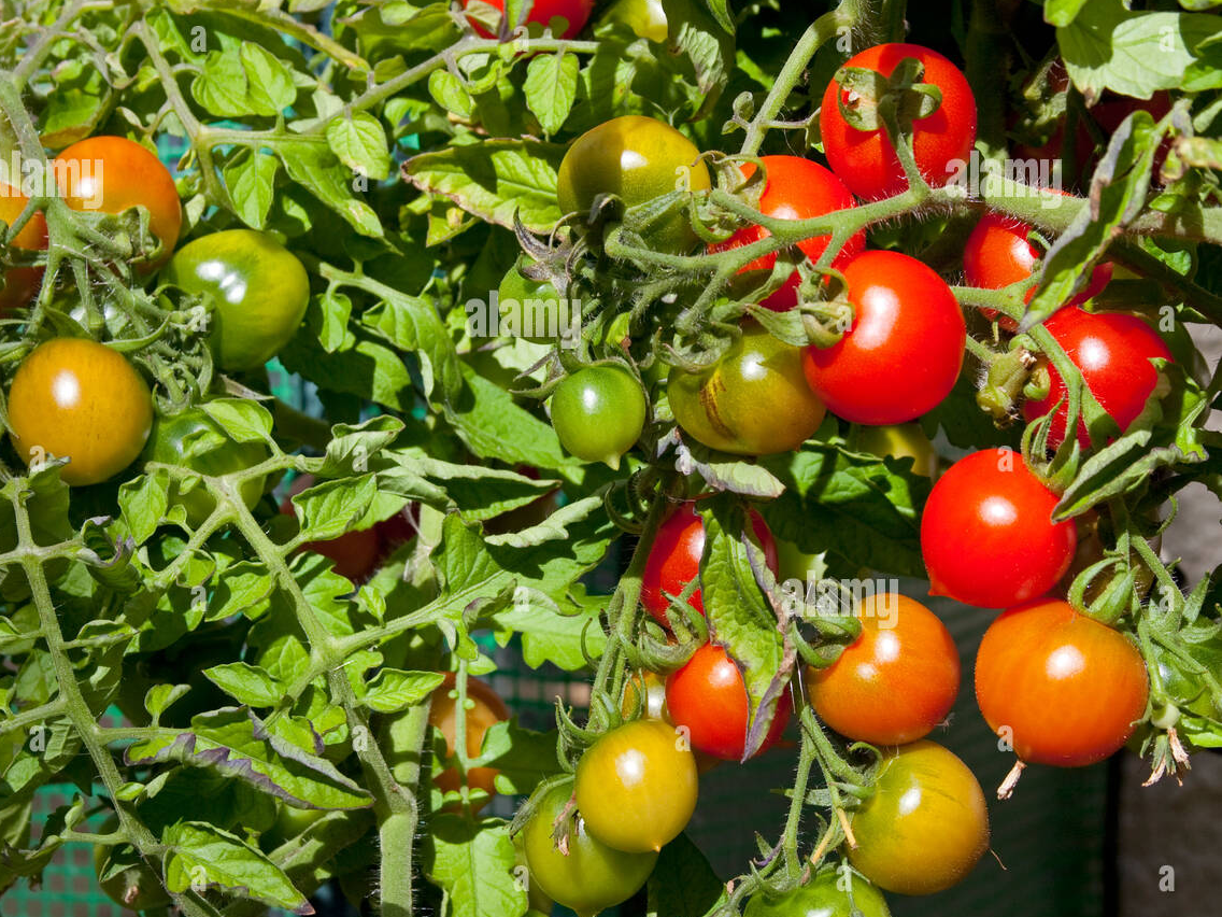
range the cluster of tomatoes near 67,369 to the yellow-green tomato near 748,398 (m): 0.136
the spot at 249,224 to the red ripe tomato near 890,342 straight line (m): 0.144
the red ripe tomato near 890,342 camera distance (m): 0.375
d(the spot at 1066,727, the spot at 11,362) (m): 0.221
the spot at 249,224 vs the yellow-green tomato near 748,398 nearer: yellow-green tomato near 748,398
